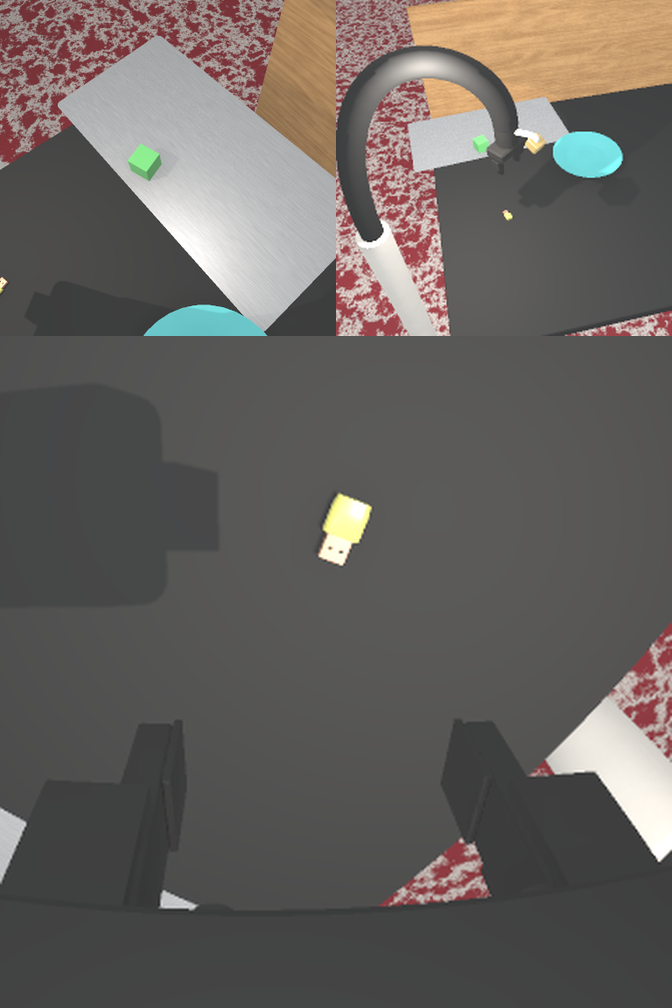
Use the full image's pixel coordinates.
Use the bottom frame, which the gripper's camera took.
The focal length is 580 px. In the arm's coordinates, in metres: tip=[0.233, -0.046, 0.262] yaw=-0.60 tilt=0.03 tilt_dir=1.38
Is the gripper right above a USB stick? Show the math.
USB stick: at (344, 527)
Going straight down, the gripper lands at: (285, 548)
Gap right in the picture ≈ 0.026 m
Gap up in the picture ≈ 0.012 m
Picture right, in the arm's axes = (cos(yaw), sin(yaw)) = (cos(-0.60), sin(-0.60)) = (0.825, -0.565)
Picture up, in the arm's axes = (-sin(yaw), cos(yaw)) = (0.565, 0.825)
Move = gap right × picture right + gap up × picture up = 0.026 × (0.825, -0.565) + 0.012 × (0.565, 0.825) = (0.028, -0.005) m
Target = tip + move = (0.233, -0.046) + (0.028, -0.005) = (0.261, -0.051) m
Length of the move = √(0.028² + (-0.005)²) = 0.028 m
Lined up (within 0.02 m)? 0.028 ≥ 0.02, so no
